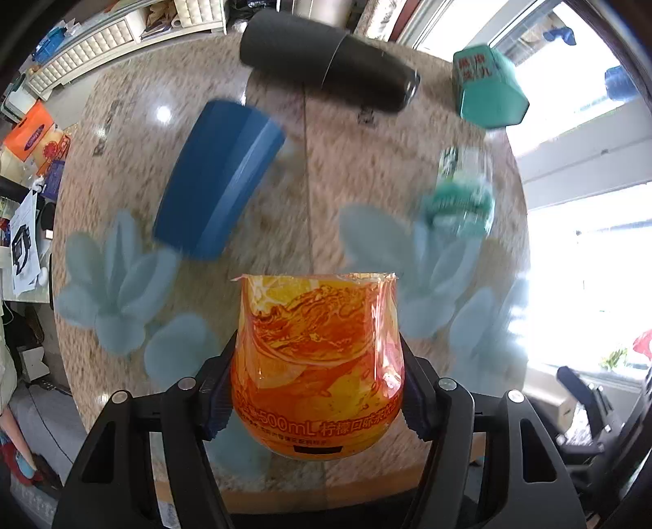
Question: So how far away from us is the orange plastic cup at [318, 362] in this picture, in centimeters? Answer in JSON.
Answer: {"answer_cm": 6.1}

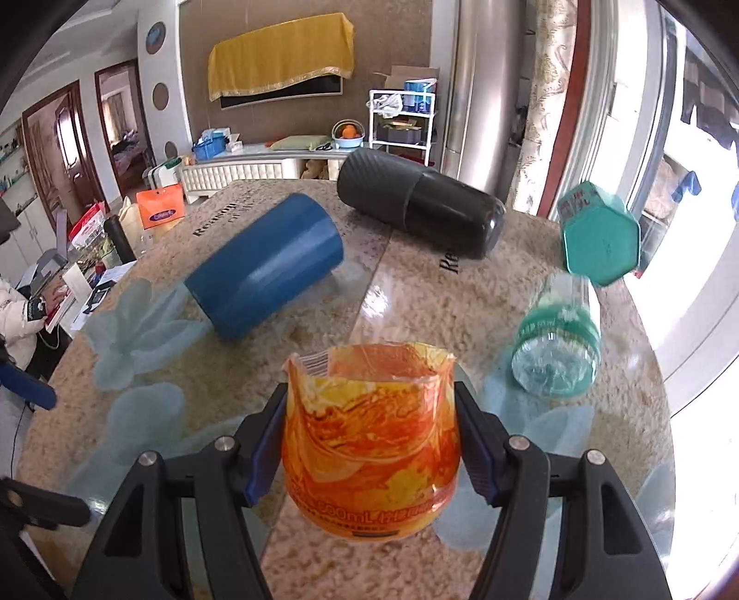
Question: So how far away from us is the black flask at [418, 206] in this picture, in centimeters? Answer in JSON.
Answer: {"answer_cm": 25.5}

